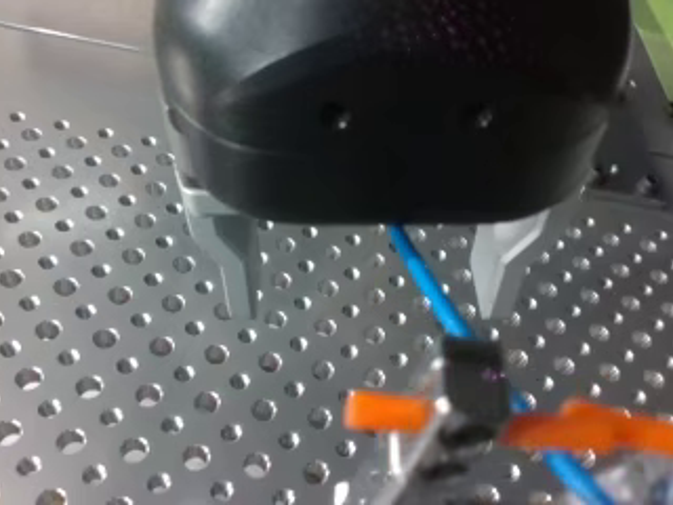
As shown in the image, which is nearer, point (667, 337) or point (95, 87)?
point (667, 337)

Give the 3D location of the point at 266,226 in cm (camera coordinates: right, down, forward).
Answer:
(-3.1, -1.2, 28.3)

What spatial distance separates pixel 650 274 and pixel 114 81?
281 mm

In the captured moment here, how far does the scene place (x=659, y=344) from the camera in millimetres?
282

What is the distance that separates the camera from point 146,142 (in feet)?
0.998

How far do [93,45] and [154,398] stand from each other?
8.29 inches

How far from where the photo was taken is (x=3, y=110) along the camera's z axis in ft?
0.971

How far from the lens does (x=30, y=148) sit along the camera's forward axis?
283 millimetres

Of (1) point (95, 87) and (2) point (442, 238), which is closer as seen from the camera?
(2) point (442, 238)

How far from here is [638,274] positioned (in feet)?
1.013

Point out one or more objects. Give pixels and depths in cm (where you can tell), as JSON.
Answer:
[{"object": "blue cable", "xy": [417, 266]}, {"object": "table", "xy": [28, 316], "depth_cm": 23.0}, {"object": "fork clip", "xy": [474, 384]}]

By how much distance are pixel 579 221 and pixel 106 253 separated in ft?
0.744

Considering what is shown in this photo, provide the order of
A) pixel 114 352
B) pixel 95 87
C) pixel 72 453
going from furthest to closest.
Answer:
pixel 95 87 > pixel 114 352 > pixel 72 453

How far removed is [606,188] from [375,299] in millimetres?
152

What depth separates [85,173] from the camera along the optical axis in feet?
0.920

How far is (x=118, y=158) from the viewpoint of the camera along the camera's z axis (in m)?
0.290

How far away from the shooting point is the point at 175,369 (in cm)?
22.8

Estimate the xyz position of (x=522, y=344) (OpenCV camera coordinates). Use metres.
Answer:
(0.077, 0.038, 0.267)
